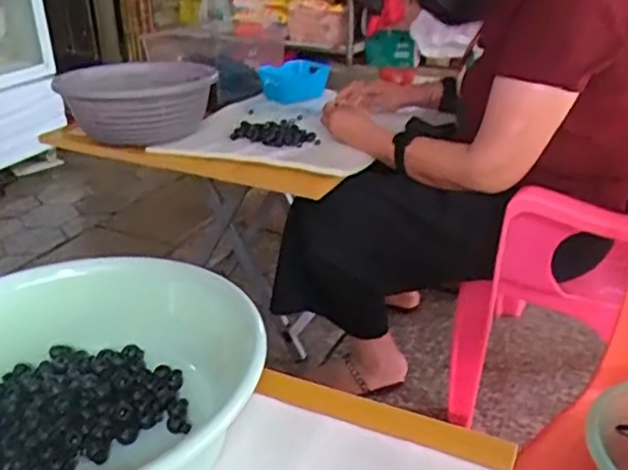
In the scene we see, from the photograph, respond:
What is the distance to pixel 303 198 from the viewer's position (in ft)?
3.59

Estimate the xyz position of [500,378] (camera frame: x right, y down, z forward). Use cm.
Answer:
(40.9, 31.4, 141.5)

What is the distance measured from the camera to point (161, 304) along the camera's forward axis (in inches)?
23.69

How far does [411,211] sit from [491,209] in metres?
0.14

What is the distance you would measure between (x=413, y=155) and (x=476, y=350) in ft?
1.31

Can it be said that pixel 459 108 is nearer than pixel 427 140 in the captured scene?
No

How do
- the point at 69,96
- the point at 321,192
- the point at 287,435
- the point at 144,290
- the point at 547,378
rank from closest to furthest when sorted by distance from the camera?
the point at 287,435 < the point at 144,290 < the point at 321,192 < the point at 69,96 < the point at 547,378

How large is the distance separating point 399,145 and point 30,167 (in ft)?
6.75

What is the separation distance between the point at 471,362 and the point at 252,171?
0.56m

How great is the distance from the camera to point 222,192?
4.720 feet

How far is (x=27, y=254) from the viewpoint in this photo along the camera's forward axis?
1973 mm

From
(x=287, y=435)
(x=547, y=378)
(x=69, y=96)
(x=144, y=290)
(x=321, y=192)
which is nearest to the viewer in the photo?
(x=287, y=435)

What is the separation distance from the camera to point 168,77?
138.1 cm

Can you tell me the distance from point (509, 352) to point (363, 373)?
404mm

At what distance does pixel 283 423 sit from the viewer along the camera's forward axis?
536 millimetres

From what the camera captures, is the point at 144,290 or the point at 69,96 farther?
the point at 69,96

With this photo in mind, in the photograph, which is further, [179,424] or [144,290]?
[144,290]

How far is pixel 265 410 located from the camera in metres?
0.55

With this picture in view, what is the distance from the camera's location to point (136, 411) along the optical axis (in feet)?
1.75

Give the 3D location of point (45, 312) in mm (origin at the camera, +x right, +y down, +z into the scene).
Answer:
(-244, 70, 588)

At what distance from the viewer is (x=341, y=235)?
43.62 inches

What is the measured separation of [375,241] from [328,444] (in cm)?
62.8

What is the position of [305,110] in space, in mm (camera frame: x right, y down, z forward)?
(-20, -291, 1514)
